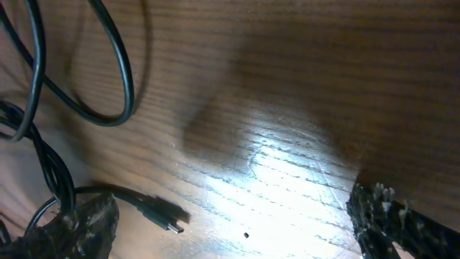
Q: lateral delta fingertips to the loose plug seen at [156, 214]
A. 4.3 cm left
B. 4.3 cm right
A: A
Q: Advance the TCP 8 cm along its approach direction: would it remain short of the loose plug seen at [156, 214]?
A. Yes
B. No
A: B
